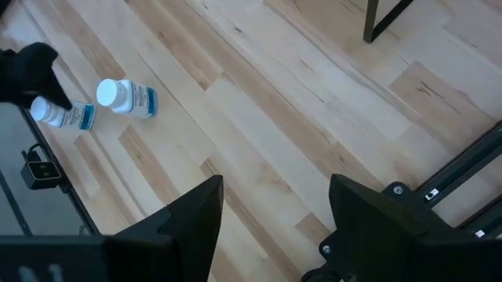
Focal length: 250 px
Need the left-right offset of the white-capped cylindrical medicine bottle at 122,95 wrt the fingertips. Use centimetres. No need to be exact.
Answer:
left: 20
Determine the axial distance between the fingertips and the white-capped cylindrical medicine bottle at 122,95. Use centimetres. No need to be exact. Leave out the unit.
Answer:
26
